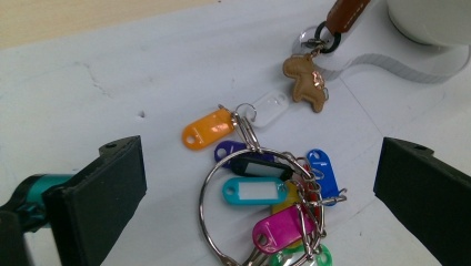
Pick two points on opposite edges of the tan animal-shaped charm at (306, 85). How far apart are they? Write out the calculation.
Physical size ≈ 5.5 cm
Edge pixels: (296, 55), (316, 112)
Size in the image = √((316 − 296)² + (112 − 55)²) = 60 px
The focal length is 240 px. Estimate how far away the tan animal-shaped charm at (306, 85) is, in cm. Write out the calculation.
Distance from the camera = focal length × physical size ÷ size in the image = 240 × 5.5 ÷ 60 = 22.0 cm
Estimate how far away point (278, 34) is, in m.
0.251
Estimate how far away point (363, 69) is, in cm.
25.9
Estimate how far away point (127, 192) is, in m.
0.080
